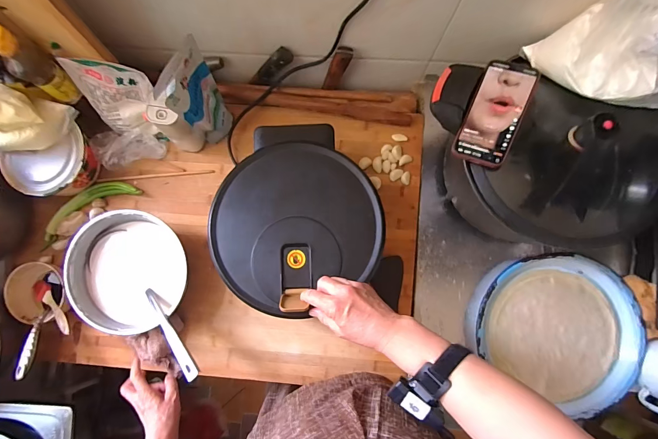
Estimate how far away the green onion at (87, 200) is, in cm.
66.5
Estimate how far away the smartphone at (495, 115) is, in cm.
48.9
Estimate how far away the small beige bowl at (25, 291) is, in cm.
64.6
